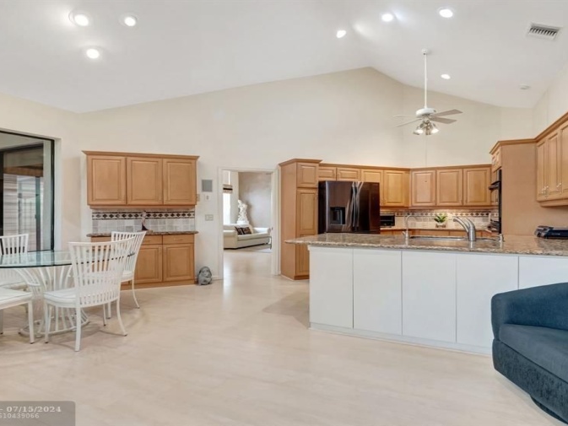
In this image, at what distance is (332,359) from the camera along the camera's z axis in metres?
2.71

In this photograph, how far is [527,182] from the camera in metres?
4.25

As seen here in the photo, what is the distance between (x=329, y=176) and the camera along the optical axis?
6.21 meters

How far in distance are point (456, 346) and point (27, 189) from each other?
5625 millimetres

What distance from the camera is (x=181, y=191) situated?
544 cm

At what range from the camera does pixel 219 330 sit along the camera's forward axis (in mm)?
3391

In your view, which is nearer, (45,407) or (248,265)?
(45,407)

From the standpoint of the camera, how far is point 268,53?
5030 mm

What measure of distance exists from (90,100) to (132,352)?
145 inches

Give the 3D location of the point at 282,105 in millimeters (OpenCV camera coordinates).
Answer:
(-27, -1954, 6290)

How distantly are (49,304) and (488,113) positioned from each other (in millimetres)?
7188

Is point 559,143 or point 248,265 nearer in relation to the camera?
point 559,143

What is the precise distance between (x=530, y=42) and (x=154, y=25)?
404 cm

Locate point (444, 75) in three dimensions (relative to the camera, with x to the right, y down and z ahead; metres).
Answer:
(2.58, -2.21, 5.56)

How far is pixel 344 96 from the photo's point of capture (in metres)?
6.69

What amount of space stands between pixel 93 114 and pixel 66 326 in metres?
3.24

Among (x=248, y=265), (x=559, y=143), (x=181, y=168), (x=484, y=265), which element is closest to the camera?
(x=484, y=265)

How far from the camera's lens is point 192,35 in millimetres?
4018

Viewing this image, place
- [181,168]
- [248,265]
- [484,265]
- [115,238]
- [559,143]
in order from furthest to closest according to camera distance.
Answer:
[248,265], [181,168], [115,238], [559,143], [484,265]

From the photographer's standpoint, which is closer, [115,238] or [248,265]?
[115,238]

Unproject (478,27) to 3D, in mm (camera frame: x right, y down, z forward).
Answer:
(2134, -2030, 3782)

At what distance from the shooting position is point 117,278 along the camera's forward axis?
326cm

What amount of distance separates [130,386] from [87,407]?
288 millimetres
